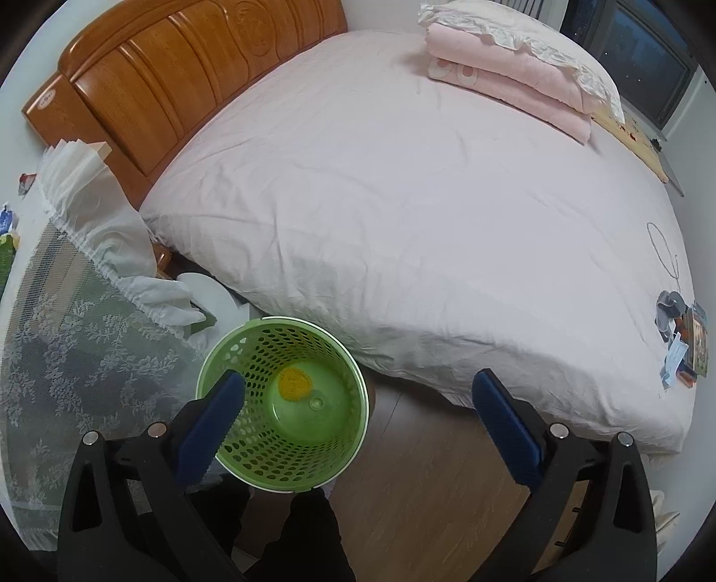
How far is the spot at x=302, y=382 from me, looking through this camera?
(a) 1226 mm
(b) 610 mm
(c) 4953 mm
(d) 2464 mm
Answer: (b)
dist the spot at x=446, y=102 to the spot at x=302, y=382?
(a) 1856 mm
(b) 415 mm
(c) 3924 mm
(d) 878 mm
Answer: (d)
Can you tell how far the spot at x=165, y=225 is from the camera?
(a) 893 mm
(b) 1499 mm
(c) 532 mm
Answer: (c)
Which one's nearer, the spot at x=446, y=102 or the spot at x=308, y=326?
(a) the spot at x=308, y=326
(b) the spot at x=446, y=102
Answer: (a)
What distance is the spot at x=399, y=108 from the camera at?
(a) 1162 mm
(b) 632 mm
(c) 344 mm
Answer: (b)
